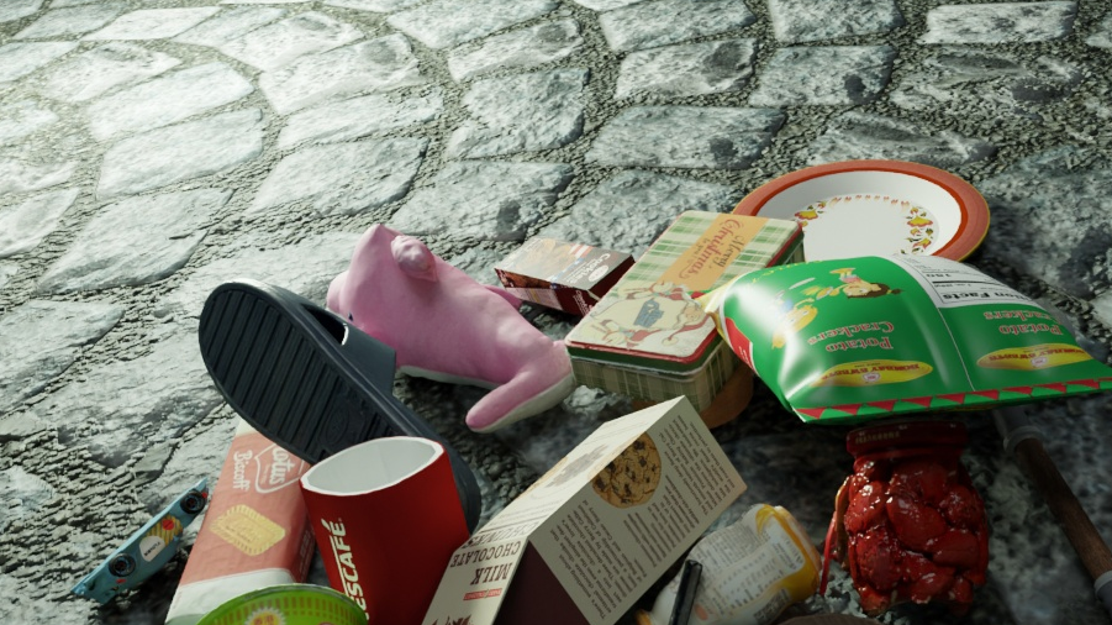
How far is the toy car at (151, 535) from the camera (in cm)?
77.1
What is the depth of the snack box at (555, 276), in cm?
95.8
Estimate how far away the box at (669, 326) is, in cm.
86.4
